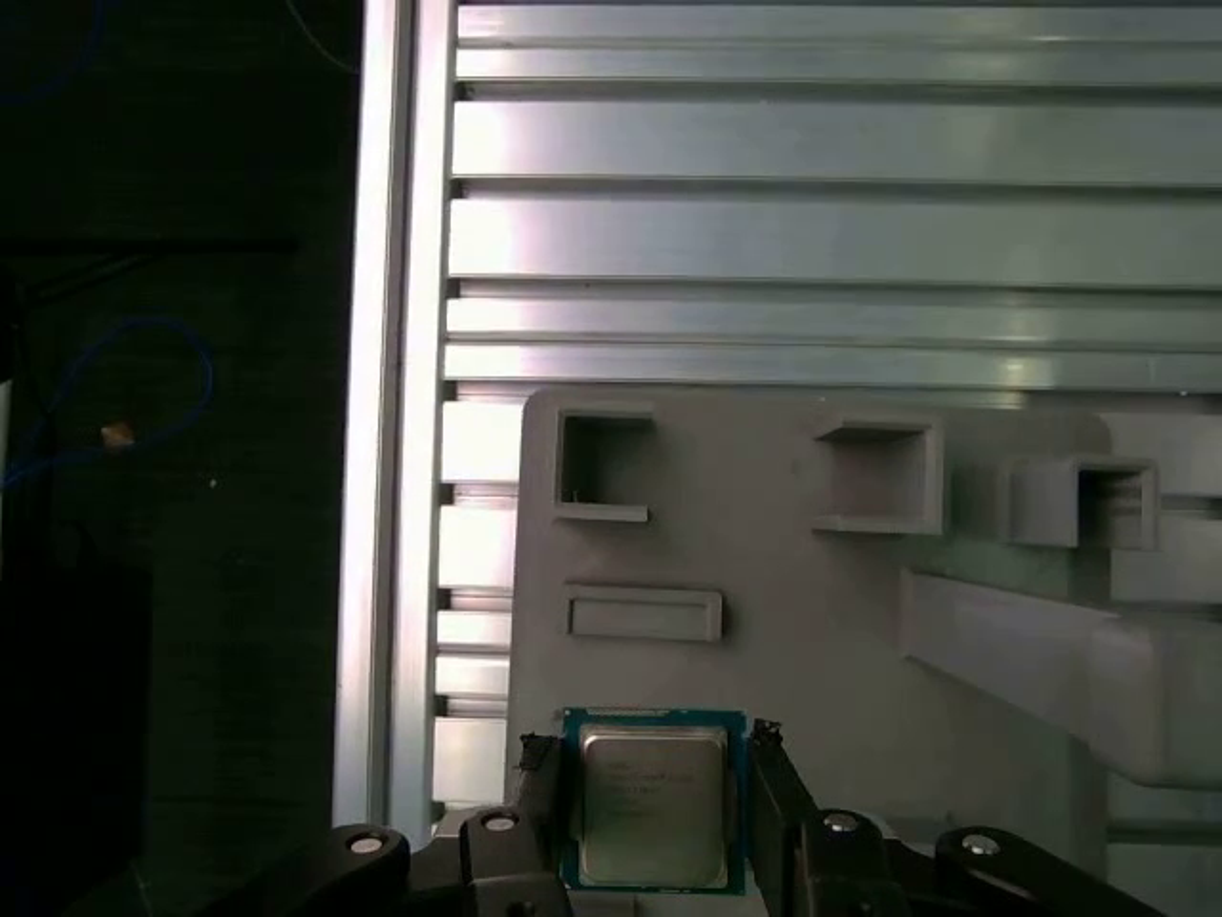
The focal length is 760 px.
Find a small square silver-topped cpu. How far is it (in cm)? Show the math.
Position in the image: (655, 782)
Opposite edges: (583, 805), (728, 807)
Apparent size = sqrt((728 - 583)^2 + (807 - 805)^2) = 145 px
Real size ≈ 2.8 cm
Depth = focal length * real size / apparent size = 760 * 2.8 / 145 = 14.7 cm
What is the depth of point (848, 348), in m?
0.290
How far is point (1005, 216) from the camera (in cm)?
29.0
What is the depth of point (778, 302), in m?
0.292
